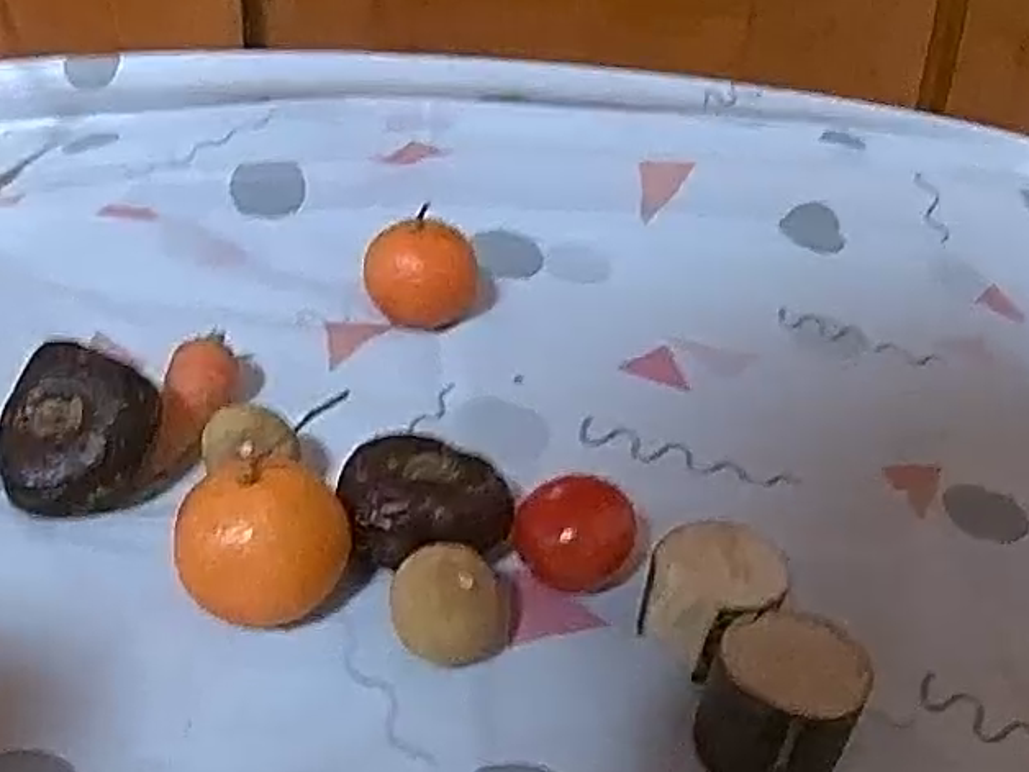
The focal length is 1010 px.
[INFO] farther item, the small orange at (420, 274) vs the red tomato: the small orange
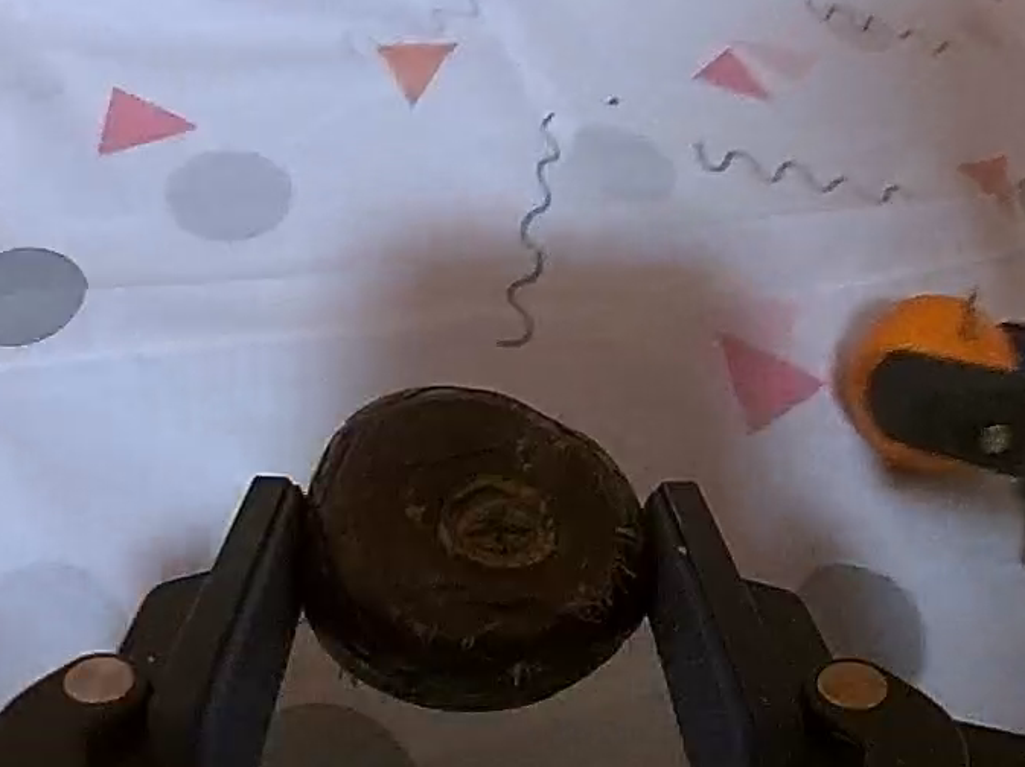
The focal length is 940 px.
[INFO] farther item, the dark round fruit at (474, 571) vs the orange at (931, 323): the orange
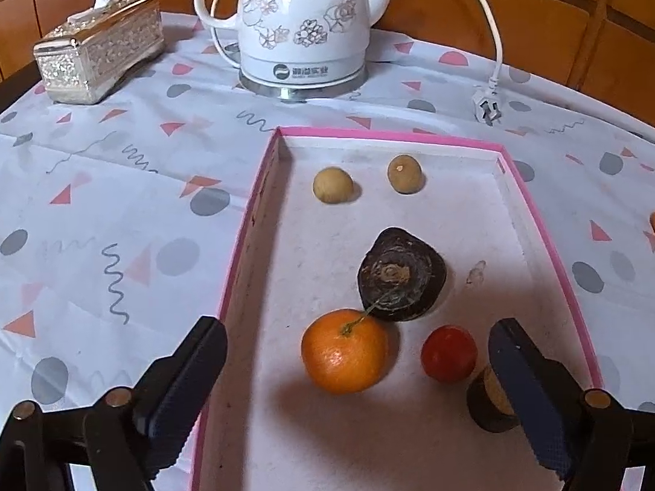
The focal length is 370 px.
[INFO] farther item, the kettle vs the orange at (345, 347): the kettle
